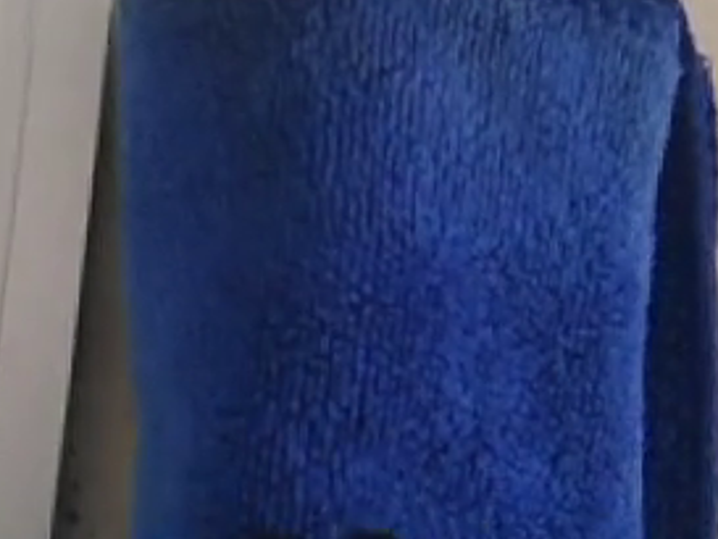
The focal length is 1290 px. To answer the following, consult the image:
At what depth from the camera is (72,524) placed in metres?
0.167

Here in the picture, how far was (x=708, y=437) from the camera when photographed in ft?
0.555

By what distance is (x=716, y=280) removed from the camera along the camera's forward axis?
174 millimetres

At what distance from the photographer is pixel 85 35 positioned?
172 mm

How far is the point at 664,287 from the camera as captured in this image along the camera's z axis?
6.72 inches

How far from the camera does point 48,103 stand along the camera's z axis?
0.170 metres
